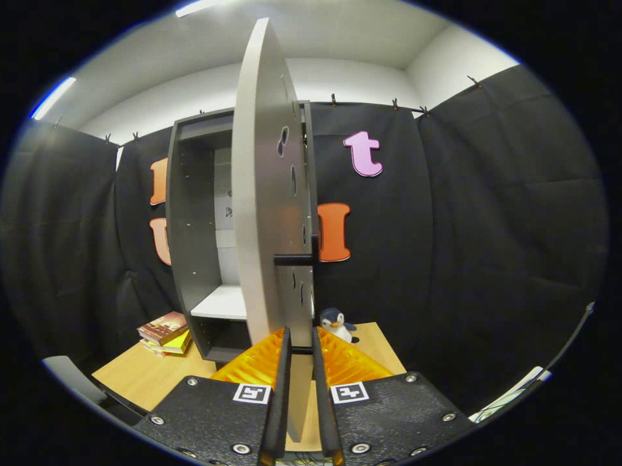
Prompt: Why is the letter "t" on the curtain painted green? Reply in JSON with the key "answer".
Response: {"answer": "The letter \"t\" isn't green; it is a pinkish purple."}

Prompt: Quick one: the spot at pixel [237, 317] or the spot at pixel [387, 254], which is farther out from the camera?
Response: The spot at pixel [387, 254] is deeper.

Prompt: If I'm looking through this camera, how far away is the point located at [194, 226]? A rough figure will do.
Response: 22 inches.

Prompt: Determine whether the spot at pixel [189, 243] or the spot at pixel [420, 162] is closer to the camera.
Response: The spot at pixel [189, 243].

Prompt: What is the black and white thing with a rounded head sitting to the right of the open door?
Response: A toy penguin

Prompt: Is the spot at pixel [464, 238] more distant from the camera than 20 inches?
Response: Yes.

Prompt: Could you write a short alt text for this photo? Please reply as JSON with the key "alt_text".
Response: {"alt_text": "Fisheye view from a robot gripper in front of a tall cabinet with its door open, surrounded by black curtains"}

